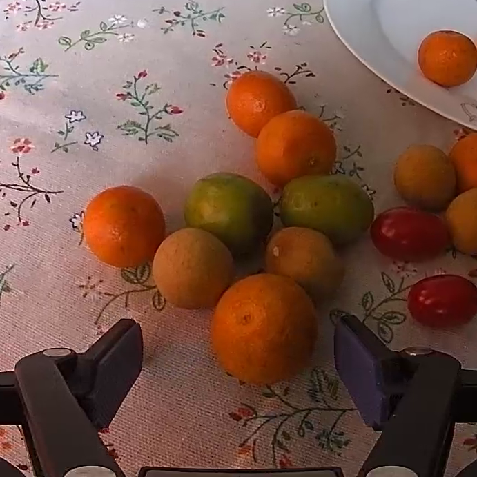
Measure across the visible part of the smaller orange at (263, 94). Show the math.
Real span ≈ 2.8 cm
Edge pixels: (230, 118), (282, 81)
Span in the image = √((282 − 230)² + (118 − 81)²) = 64 px
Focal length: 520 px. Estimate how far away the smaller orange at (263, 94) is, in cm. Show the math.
Distance from the camera = focal length × real span ÷ span in the image = 520 × 2.8 ÷ 64 = 22.8 cm
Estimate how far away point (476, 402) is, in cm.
8.7
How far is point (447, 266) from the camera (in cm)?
19.6
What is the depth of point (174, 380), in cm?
16.3
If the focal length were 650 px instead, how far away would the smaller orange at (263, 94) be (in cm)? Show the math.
Distance from the camera = focal length × real span ÷ span in the image = 650 × 2.8 ÷ 64 = 28.4 cm
